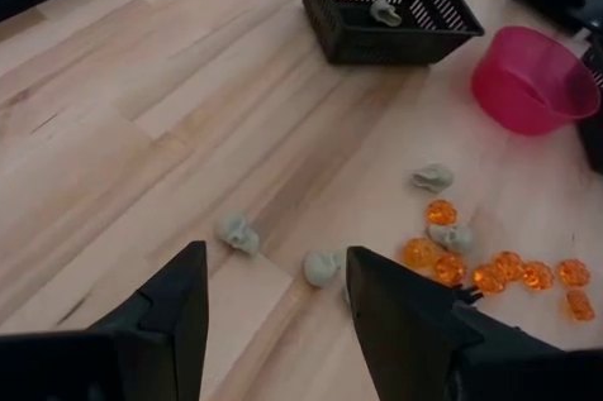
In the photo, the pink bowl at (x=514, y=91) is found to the right of the gripper.
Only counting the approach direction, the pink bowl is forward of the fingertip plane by 298 millimeters.
